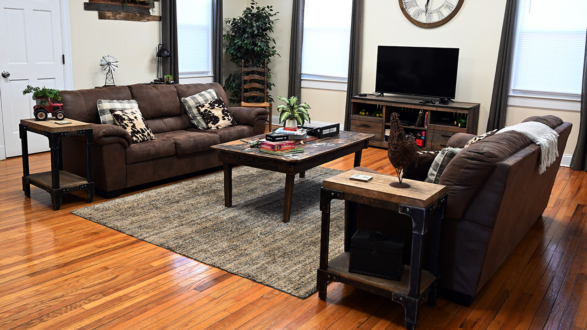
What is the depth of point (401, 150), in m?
2.416
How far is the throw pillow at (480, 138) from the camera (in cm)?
318.6
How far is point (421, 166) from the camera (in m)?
2.967
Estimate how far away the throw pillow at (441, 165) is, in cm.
274.6
